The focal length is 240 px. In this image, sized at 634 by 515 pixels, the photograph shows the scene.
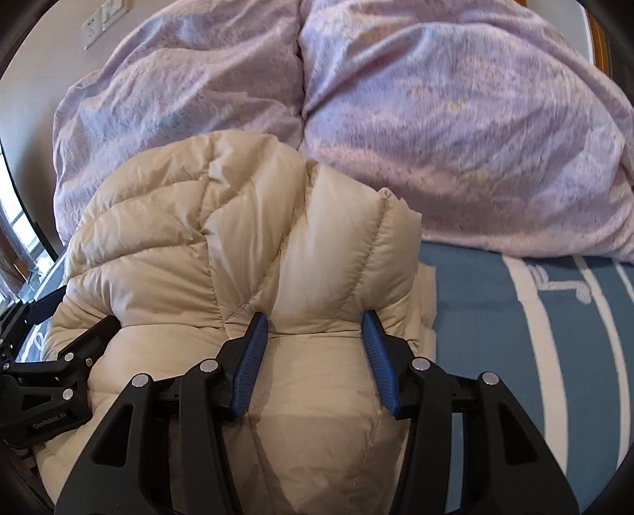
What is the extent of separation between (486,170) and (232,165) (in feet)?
0.650

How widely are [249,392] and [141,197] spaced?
0.406 ft

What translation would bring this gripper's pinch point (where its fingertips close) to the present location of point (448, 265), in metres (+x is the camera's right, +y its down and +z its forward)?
(0.119, -0.029, 0.071)

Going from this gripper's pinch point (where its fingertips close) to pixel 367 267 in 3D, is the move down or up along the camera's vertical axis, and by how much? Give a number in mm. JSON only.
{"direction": "up", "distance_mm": 32}

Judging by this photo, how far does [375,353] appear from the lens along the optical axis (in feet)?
0.298

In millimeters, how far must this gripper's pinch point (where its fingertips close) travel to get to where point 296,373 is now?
39

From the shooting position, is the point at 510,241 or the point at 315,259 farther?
the point at 510,241

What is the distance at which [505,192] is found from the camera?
16.8cm

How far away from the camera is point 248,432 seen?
7.1 centimetres

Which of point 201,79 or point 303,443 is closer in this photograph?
point 303,443

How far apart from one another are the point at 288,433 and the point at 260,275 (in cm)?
7.1

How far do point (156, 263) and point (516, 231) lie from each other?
0.966 ft

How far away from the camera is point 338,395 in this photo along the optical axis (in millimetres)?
84

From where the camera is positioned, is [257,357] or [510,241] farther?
[510,241]

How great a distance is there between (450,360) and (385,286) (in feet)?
0.293

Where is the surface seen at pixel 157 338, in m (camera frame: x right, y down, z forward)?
(-0.076, 0.039, 0.095)

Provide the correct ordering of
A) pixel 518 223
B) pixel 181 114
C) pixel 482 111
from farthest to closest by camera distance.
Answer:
pixel 181 114
pixel 518 223
pixel 482 111

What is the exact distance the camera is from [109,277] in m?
0.101

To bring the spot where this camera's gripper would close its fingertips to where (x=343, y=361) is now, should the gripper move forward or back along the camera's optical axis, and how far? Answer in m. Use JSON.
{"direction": "back", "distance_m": 0.030}

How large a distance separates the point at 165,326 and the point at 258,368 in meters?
0.053

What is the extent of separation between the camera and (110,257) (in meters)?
0.106

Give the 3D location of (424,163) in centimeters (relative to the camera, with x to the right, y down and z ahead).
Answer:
(9.4, -8.1, 18.8)

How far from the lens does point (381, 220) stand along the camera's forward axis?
10.3 centimetres

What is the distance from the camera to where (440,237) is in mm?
219

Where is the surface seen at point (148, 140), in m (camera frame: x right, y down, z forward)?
(-0.208, -0.144, 0.224)

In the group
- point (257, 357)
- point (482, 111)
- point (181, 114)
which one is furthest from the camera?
point (181, 114)

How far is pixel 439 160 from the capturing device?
180 millimetres
